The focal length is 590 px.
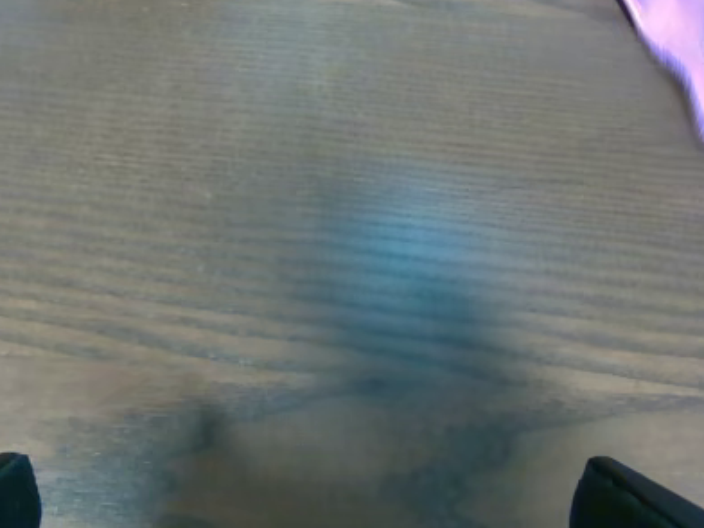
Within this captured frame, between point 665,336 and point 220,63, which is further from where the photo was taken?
point 220,63

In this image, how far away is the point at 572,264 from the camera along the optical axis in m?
0.218

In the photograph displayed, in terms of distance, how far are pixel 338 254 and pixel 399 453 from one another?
2.79 inches

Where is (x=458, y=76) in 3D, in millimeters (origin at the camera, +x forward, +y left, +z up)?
(258, -45, 81)

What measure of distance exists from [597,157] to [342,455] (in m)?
0.159

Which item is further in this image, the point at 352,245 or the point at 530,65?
the point at 530,65

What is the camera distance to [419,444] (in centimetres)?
17.9

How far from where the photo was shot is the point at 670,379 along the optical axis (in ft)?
0.661

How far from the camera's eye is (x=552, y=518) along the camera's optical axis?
6.87 inches

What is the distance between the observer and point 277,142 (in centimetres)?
22.8

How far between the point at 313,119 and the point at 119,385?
0.417 ft

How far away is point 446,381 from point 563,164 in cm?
10.6

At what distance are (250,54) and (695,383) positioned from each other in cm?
20.9

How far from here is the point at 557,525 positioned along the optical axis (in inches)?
6.85

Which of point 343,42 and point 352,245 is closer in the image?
point 352,245

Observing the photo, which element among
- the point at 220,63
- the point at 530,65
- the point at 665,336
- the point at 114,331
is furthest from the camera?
the point at 530,65

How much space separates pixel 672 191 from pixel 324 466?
175 millimetres

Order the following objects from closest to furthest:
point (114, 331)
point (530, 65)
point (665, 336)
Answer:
1. point (114, 331)
2. point (665, 336)
3. point (530, 65)

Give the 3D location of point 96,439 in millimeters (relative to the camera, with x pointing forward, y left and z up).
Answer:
(167, 77, -52)

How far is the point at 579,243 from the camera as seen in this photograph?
0.223 metres

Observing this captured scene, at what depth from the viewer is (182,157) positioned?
0.720 feet

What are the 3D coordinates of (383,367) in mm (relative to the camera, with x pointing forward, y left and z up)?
(190, -10, -33)

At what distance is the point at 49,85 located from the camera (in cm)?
22.8
